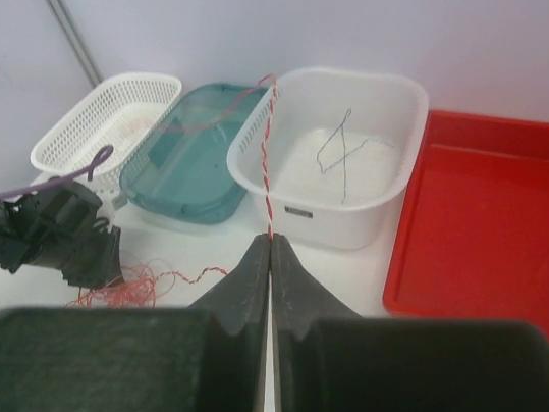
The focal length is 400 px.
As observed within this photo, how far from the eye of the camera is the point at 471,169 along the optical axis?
0.769m

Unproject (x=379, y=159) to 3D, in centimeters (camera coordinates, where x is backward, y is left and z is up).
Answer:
(-81.5, -21.7, 9.8)

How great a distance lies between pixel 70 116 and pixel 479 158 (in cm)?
90.7

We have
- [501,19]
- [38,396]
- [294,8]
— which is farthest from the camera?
[294,8]

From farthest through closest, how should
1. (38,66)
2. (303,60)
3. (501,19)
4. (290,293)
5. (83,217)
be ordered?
(38,66), (303,60), (501,19), (83,217), (290,293)

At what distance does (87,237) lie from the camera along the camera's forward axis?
54.8 centimetres

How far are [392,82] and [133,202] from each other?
0.532 m

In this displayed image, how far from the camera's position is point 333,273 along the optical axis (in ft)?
2.181

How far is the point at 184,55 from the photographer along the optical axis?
0.912m

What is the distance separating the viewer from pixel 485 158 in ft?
2.577

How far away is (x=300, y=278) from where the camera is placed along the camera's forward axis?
99 millimetres

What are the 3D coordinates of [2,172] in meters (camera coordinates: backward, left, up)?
(-0.909, 0.629, 0.078)

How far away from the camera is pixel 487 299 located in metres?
0.600

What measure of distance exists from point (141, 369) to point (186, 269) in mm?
693

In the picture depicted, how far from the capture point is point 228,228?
751 millimetres

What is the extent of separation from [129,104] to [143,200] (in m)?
0.449

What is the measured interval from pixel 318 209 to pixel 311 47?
36.9 centimetres

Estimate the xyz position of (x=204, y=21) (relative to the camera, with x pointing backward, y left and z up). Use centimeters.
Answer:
(-82.4, 14.7, 38.9)

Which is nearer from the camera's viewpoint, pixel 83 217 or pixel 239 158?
pixel 83 217

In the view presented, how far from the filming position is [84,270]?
0.570 metres

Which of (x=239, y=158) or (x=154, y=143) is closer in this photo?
(x=239, y=158)

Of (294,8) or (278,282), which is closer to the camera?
(278,282)

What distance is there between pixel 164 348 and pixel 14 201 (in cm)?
56.3
